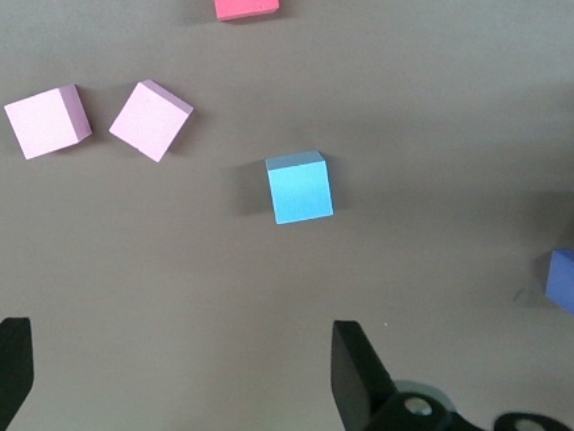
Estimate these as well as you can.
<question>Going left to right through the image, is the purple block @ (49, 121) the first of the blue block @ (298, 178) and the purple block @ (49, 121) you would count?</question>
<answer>yes</answer>
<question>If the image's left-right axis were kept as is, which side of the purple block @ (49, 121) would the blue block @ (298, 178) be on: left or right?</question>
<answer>right</answer>
